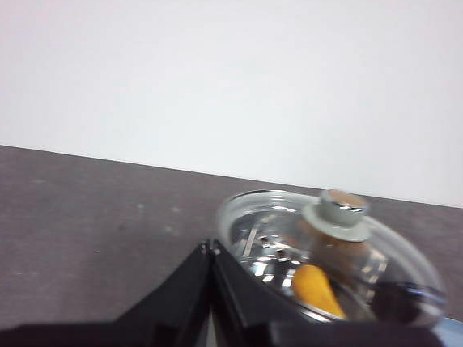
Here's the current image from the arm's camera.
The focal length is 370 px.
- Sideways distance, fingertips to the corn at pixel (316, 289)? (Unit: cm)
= right: 11.6
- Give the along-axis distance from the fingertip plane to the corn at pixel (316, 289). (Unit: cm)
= 22.0
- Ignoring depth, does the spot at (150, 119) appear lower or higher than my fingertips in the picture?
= higher
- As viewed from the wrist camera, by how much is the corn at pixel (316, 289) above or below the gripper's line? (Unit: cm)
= down: 18.4
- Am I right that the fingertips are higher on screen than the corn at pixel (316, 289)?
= yes
